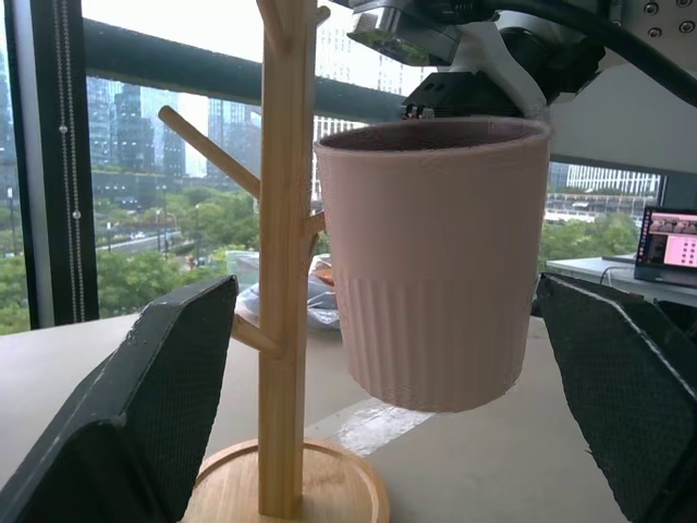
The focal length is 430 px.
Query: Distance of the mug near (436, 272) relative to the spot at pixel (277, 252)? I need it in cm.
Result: 10.1cm.
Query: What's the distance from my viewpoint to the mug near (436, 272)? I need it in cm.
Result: 11.7cm.
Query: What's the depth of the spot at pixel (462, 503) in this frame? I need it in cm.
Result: 29.3cm.
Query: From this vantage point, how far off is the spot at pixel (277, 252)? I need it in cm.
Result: 20.0cm.
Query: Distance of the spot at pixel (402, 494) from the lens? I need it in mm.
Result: 305mm.
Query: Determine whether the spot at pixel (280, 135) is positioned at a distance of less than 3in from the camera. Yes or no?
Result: No.
